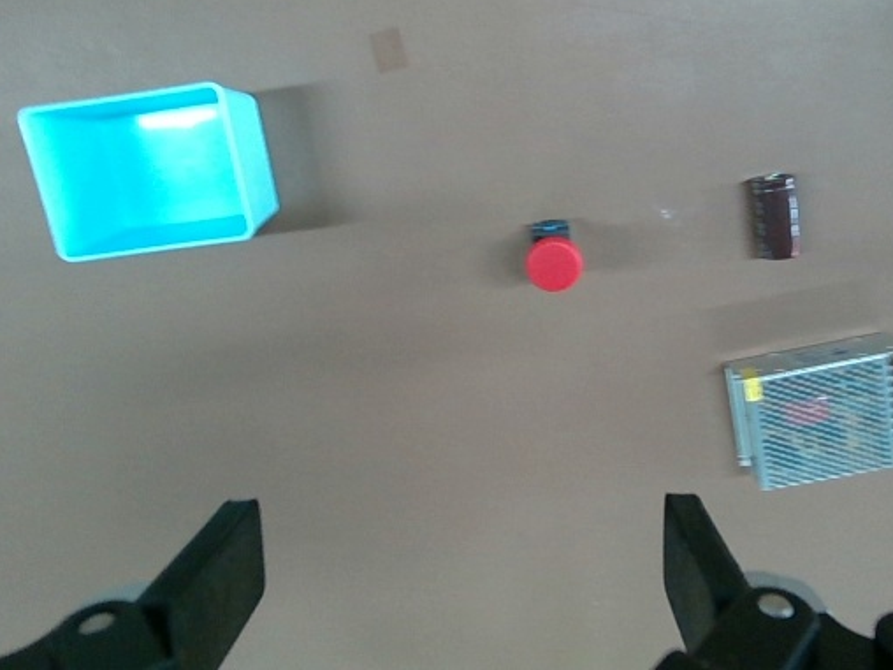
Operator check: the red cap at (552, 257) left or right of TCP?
Right.
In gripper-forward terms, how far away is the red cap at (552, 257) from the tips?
31.2 cm.
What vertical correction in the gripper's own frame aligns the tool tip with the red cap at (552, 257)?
Up by 3.4 cm.
